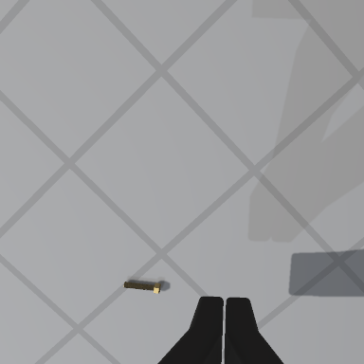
Please say if the bolt is on the left or right of the tool. -> left
Tell me the distance between the camera and the bolt. Roughly is fine. Don't use digits. -> seven inches
